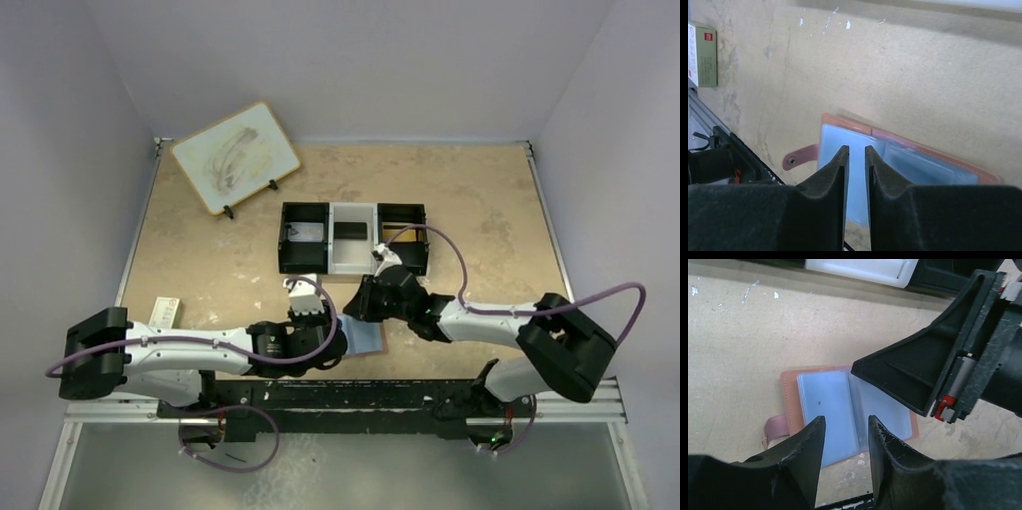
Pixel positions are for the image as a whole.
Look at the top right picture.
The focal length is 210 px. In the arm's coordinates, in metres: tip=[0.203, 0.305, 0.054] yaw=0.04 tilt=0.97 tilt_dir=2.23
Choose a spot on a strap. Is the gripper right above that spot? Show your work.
Strap: pixel (800, 157)
Where the gripper would land: (882, 142)
Gap right in the image ~ -0.093 m
Gap up in the image ~ -0.026 m
Image right, in the arm's axes = (cos(yaw), sin(yaw)) = (cos(0.04), sin(0.04)) = (0.999, 0.040)
Image up, in the arm's axes = (-sin(yaw), cos(yaw)) = (-0.040, 0.999)
Move = gap right * image right + gap up * image up = -0.093 * (0.999, 0.040) + (-0.026) * (-0.040, 0.999) = (-0.092, -0.030) m
Goal = tip + move = (0.203, 0.305) + (-0.092, -0.030) = (0.111, 0.275) m
Length of the move = sqrt((-0.092)**2 + (-0.030)**2) = 0.097 m
Lined up (within 0.02 m)? 0.097 >= 0.02, so no
